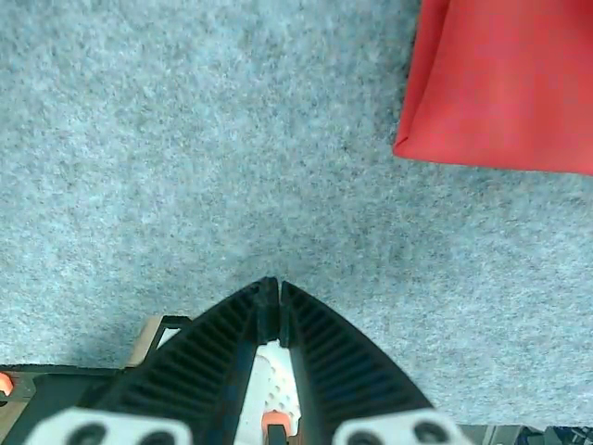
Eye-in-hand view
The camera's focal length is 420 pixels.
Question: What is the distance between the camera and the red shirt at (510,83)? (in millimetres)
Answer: 151 millimetres

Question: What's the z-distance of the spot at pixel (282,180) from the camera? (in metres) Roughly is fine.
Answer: 0.19 metres

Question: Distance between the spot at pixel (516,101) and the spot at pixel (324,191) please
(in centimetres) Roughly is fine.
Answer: 8 centimetres

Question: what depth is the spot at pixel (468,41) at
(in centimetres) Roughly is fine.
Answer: 15 centimetres

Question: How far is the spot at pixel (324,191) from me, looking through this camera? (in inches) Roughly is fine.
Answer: 8 inches

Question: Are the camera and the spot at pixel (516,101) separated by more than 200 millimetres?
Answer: no

